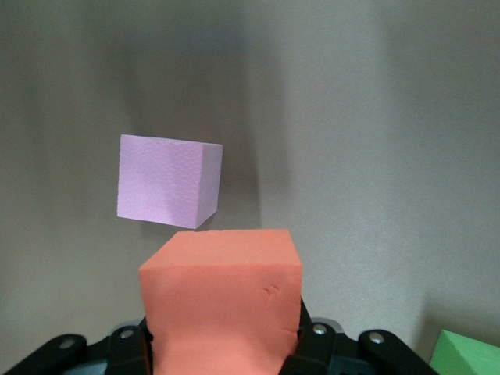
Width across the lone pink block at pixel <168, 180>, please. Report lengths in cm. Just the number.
7.9
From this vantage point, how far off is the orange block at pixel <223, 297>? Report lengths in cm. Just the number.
11.3
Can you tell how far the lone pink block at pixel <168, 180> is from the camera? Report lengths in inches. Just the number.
8.2
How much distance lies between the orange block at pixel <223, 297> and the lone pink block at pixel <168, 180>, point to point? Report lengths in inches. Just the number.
4.5
